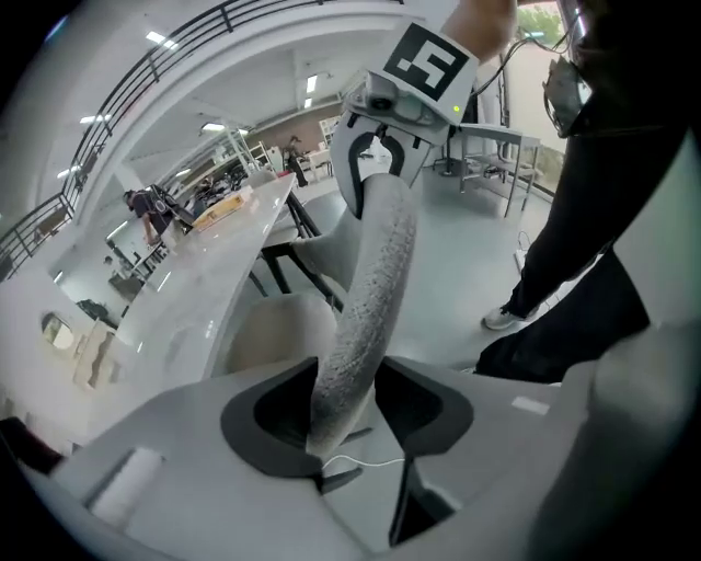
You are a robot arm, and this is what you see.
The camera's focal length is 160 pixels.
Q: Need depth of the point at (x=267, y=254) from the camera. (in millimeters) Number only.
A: 456
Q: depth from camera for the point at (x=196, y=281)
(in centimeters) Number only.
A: 23.0
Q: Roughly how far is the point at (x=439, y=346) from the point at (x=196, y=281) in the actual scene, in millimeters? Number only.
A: 969
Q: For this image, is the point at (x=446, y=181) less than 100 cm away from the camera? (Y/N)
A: N
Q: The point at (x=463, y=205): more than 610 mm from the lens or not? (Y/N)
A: Y
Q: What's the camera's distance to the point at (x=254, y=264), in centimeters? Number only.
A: 166.8
